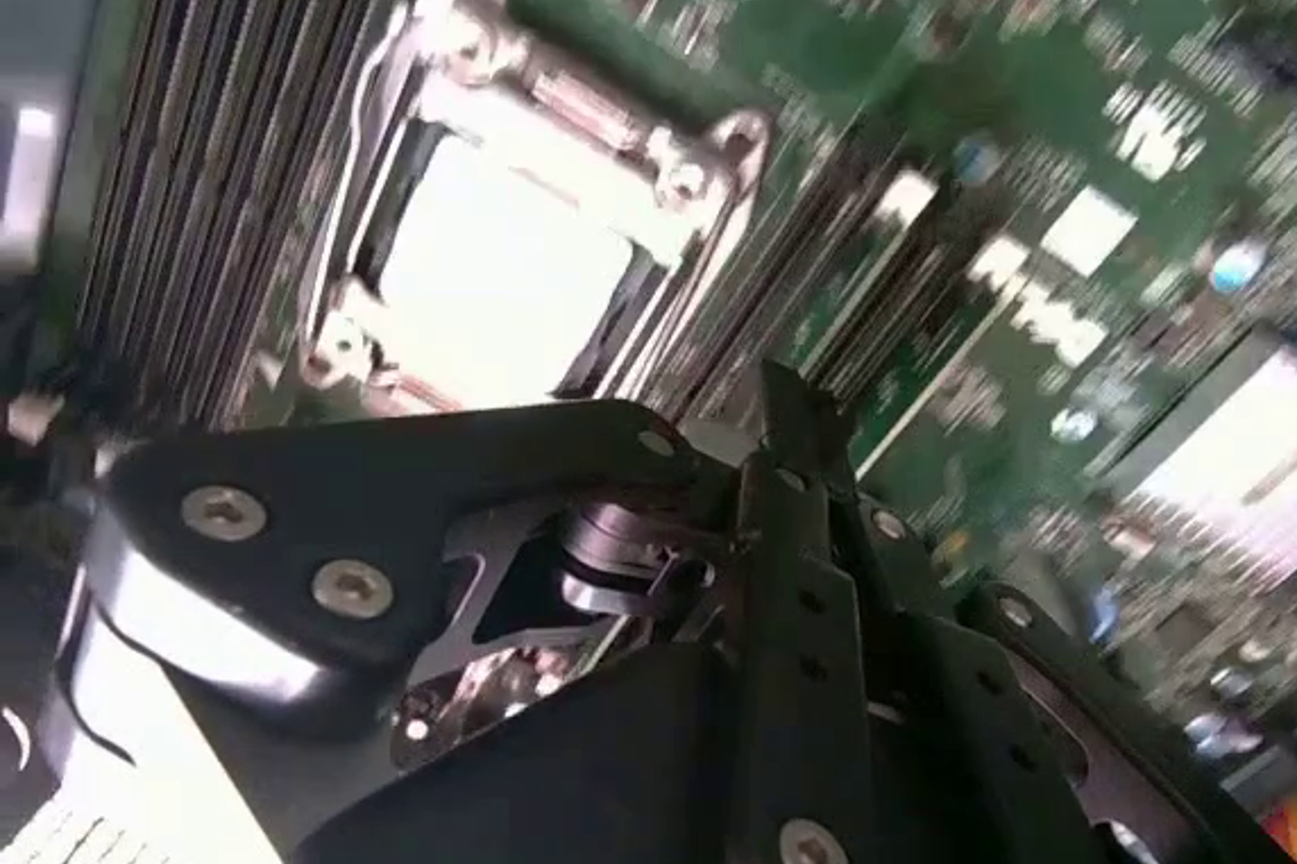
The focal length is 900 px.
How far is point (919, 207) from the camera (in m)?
0.160
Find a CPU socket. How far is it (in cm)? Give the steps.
Location: (531, 234)
Endpoints: (351, 132), (689, 328)
Apparent span = √((689 − 351)² + (328 − 132)²) = 391 px
Physical span ≈ 7.7 cm
Distance from the camera = focal length × physical span ÷ apparent span = 900 × 7.7 ÷ 391 = 17.7 cm
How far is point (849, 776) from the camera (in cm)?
7.4
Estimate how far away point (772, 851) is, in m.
0.063
